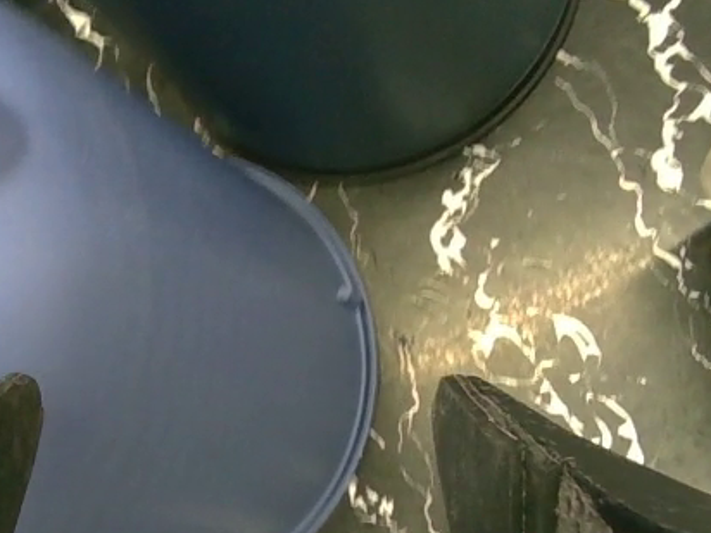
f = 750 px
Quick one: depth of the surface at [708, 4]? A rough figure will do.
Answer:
Approximately 38 cm.
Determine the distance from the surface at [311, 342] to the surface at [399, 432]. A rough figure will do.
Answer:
Approximately 9 cm.
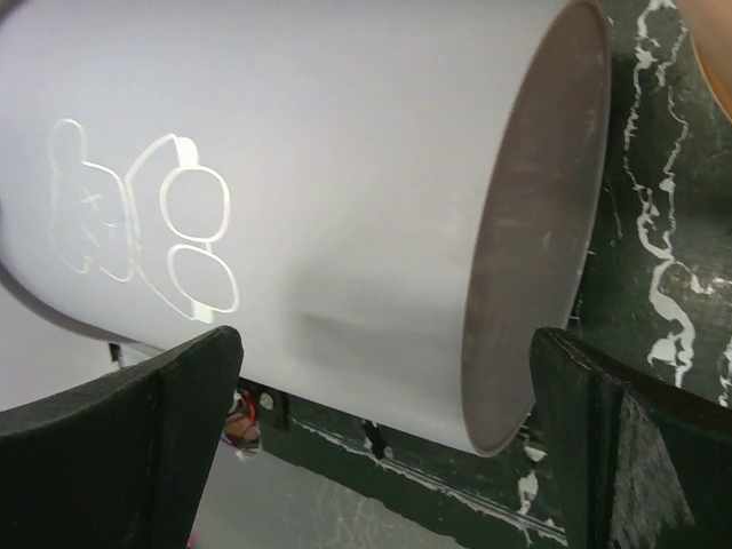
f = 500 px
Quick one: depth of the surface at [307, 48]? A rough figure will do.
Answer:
Approximately 16 cm.
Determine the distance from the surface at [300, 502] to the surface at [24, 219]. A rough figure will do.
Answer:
Approximately 45 cm.
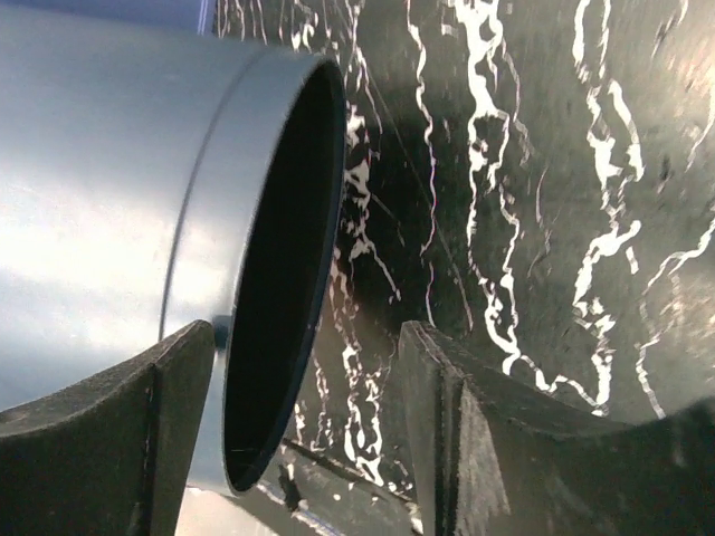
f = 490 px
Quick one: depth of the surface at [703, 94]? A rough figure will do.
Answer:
Approximately 20 cm.
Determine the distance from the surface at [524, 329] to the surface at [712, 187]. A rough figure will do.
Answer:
Approximately 11 cm.
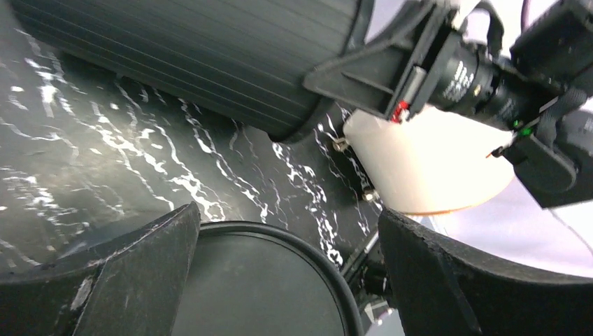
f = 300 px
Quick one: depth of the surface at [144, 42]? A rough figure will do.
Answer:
Approximately 26 cm.
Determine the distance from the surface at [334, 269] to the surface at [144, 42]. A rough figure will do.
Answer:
Approximately 25 cm.
